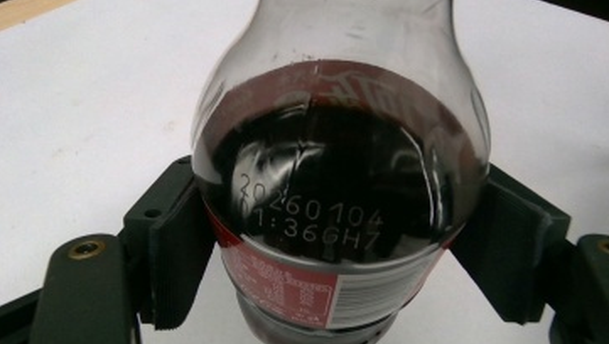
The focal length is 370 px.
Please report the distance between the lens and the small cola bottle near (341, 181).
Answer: 6.6cm or so.
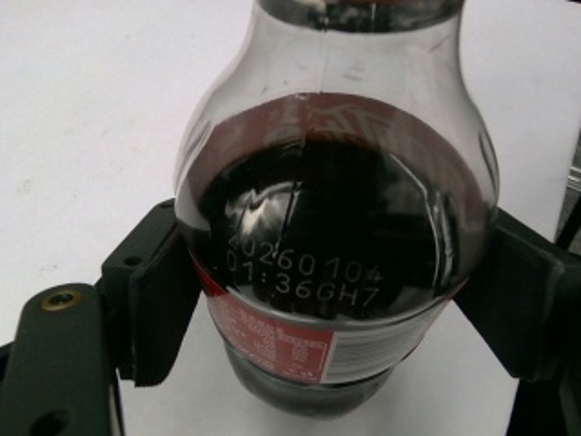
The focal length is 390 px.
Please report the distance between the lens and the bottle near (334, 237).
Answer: 6.7cm or so.
